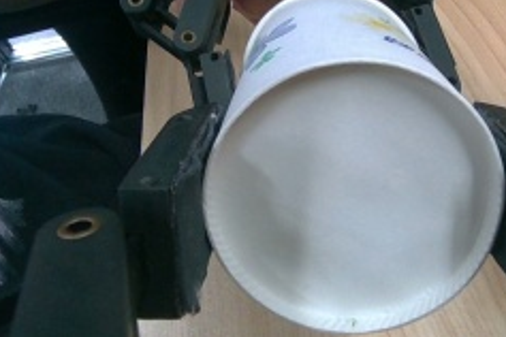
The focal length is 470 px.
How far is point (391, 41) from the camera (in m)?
0.088
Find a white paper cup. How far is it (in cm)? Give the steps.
Position in the image: (353, 175)
Opposite edges: (226, 123), (498, 216)
Apparent size = √((498 - 226)² + (216 - 123)²) = 287 px
Real size ≈ 5.0 cm
Distance from the camera = focal length · real size / apparent size = 470 · 5.0 / 287 = 8.2 cm
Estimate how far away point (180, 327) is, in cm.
19.9
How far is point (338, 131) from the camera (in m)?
0.078
